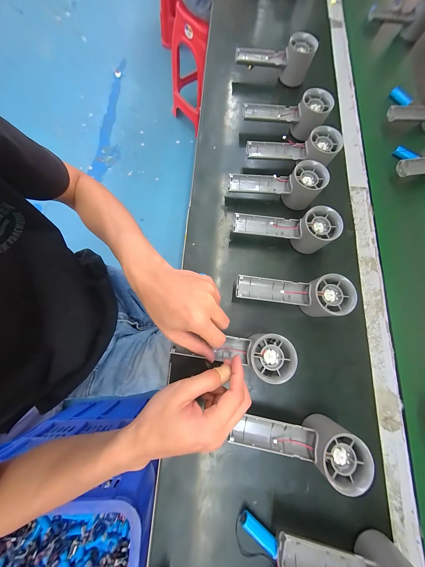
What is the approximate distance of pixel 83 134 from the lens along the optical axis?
3.921 ft

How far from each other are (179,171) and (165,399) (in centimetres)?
122.4

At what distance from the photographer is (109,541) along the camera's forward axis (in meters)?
0.426

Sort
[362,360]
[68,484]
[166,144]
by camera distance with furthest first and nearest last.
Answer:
1. [166,144]
2. [362,360]
3. [68,484]

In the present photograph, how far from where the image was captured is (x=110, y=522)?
0.409m

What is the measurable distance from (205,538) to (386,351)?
351mm

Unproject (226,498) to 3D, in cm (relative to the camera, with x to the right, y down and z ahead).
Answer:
(1.7, 27.6, 23.6)

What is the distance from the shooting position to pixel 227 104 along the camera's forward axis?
0.380 m

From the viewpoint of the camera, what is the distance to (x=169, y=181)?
1.135m

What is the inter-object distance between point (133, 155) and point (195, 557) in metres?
1.537

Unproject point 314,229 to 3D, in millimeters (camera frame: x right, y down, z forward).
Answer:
(155, -82, 280)

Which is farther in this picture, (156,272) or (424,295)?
(424,295)

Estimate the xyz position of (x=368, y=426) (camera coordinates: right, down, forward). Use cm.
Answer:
(22.3, 20.5, 26.3)

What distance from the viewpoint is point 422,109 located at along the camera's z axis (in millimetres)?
381

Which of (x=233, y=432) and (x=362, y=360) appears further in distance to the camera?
(x=362, y=360)

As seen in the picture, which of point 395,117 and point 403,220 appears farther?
point 403,220

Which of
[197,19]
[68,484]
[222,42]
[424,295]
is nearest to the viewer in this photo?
[68,484]

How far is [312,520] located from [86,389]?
41.6cm

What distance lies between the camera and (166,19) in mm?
1164

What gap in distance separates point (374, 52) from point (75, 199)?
2.941 ft

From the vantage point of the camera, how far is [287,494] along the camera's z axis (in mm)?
243

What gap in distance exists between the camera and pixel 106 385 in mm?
383

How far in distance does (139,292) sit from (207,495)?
274 mm
